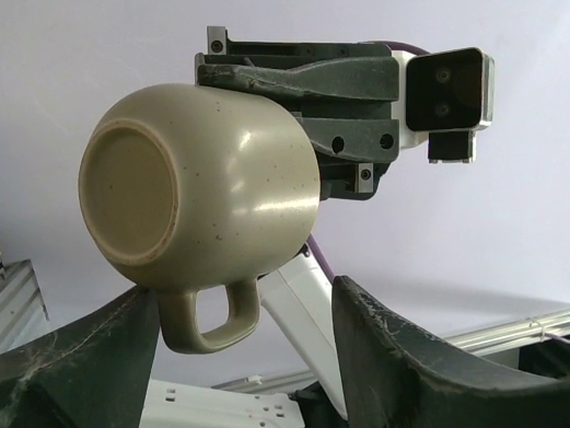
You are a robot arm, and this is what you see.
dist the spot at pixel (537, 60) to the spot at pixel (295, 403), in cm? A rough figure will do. About 60 centimeters.
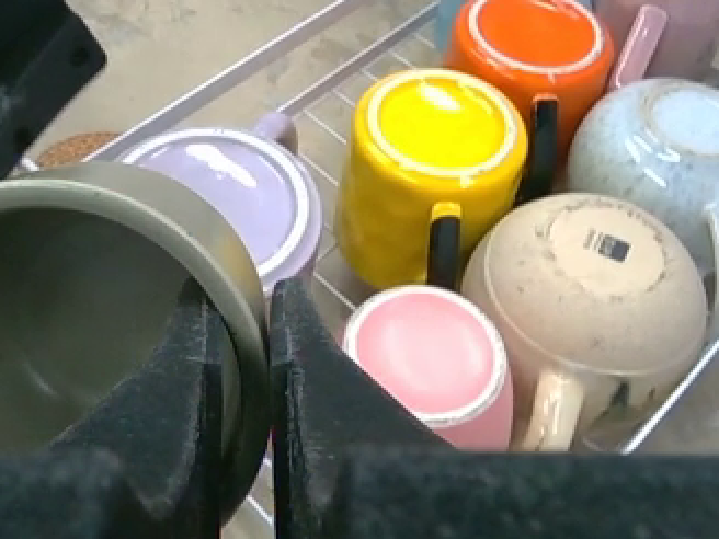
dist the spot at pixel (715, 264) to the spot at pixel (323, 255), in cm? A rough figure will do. About 21 centimeters.
